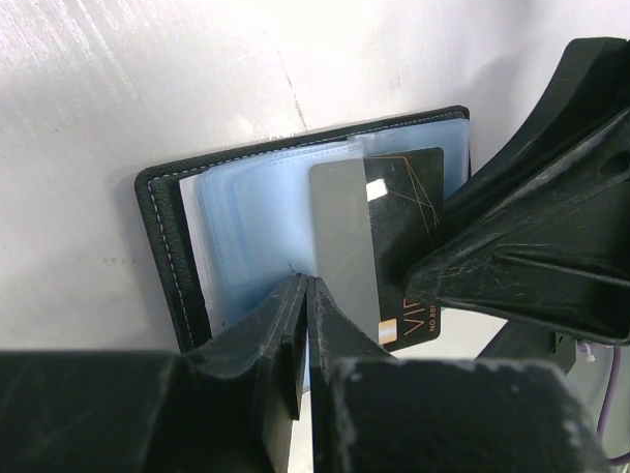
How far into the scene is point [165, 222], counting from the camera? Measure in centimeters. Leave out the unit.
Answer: 11.7
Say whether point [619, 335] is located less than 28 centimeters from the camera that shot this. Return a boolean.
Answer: True
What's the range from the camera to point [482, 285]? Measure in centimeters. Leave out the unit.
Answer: 15.5
